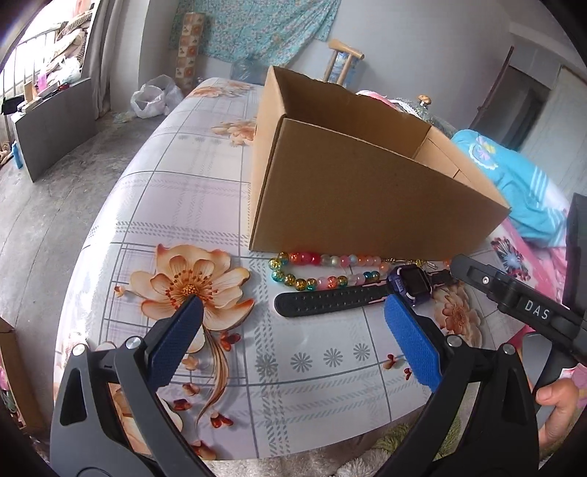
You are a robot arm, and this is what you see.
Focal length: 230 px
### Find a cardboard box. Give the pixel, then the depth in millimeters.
<360, 198>, 147 millimetres

